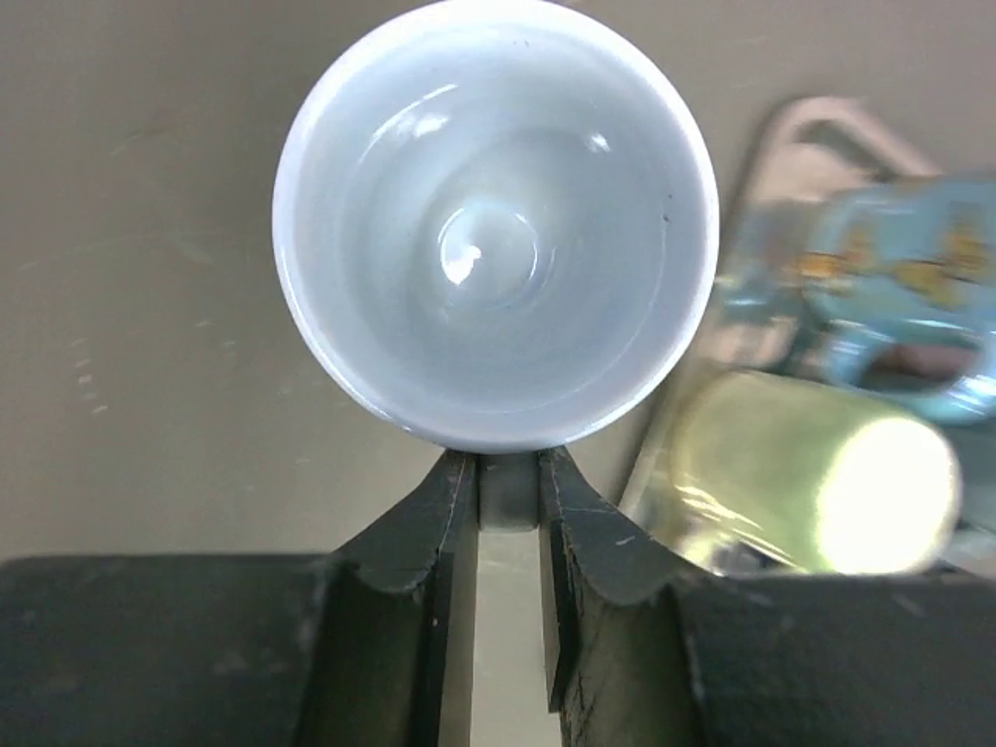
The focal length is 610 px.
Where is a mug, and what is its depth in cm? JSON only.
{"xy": [495, 203], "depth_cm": 14.4}
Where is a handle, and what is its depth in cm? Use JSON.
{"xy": [962, 403], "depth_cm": 25.8}
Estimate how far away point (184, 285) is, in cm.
23.3
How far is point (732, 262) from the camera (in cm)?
31.1
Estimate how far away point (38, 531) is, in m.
0.228
